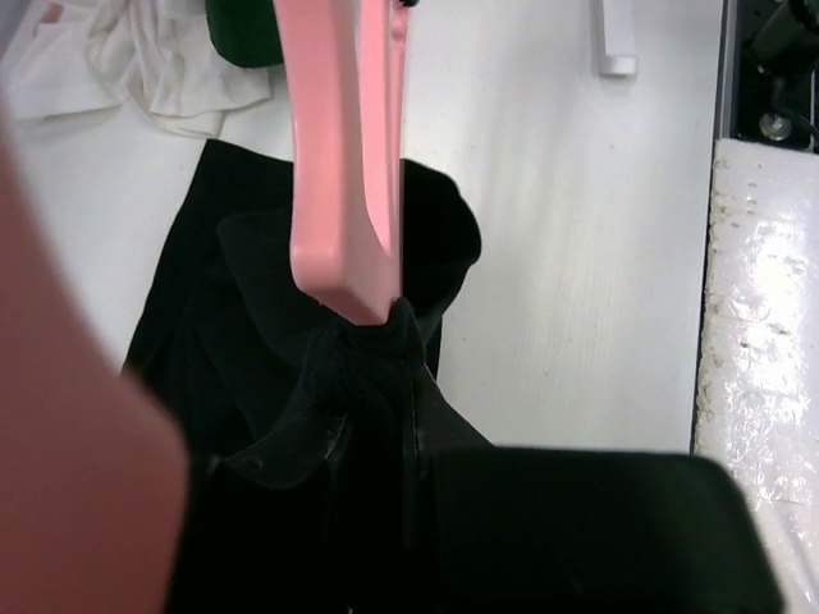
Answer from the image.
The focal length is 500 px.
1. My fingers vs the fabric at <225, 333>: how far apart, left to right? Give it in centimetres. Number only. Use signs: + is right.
-14.1
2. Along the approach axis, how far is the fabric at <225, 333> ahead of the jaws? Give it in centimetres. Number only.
16.5
